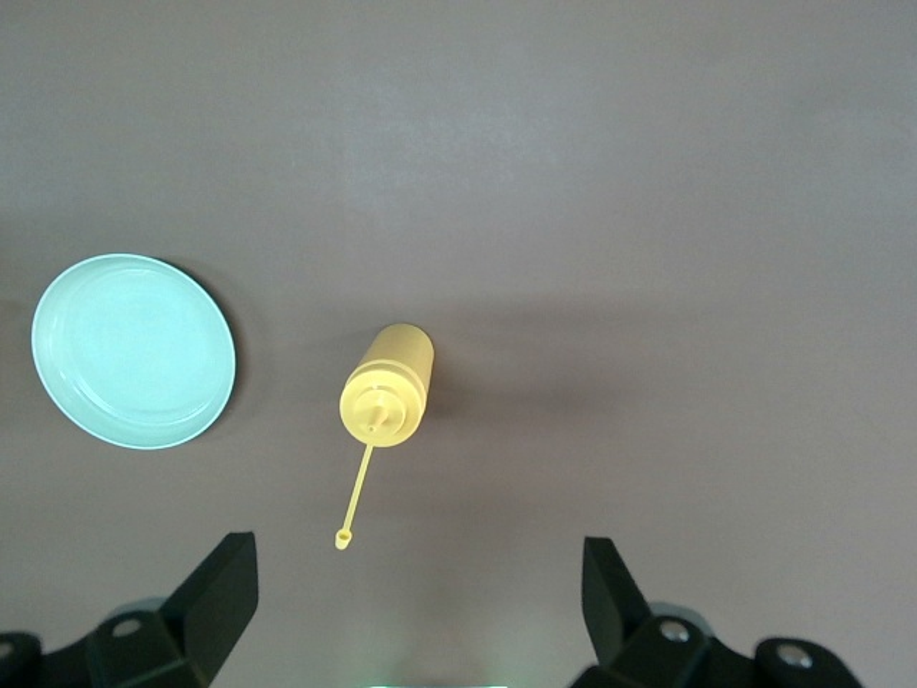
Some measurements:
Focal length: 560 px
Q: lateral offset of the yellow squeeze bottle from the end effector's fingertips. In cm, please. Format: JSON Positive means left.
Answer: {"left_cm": 4.4}
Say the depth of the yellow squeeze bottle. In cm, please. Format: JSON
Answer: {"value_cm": 40.2}
